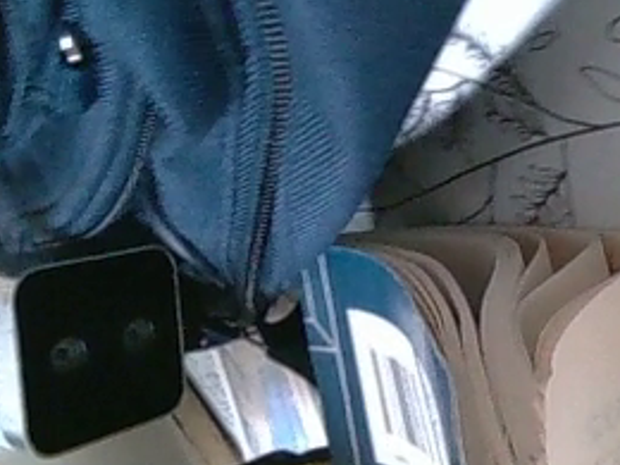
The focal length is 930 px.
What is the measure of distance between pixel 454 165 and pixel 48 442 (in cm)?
11.2

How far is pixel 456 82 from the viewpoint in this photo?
0.147 m

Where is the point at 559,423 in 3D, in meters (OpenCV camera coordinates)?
(0.030, 0.023, 0.109)

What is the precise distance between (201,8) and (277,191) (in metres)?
0.034

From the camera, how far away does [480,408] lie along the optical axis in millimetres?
91

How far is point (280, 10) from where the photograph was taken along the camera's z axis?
0.101m

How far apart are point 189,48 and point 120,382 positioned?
12.7cm

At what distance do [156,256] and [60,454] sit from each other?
0.047 metres

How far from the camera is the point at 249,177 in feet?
0.444

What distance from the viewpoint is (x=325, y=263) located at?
0.145 meters

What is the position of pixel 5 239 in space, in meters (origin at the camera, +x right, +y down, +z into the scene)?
(-0.065, 0.001, 0.221)

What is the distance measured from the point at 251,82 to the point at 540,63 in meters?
0.040

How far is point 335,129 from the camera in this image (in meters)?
0.117

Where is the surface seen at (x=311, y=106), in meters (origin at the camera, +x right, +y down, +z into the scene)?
(0.000, -0.016, 0.117)

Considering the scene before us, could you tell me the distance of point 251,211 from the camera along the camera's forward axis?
0.466ft

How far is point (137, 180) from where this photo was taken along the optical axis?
16.5 cm

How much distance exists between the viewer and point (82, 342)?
21.7 cm
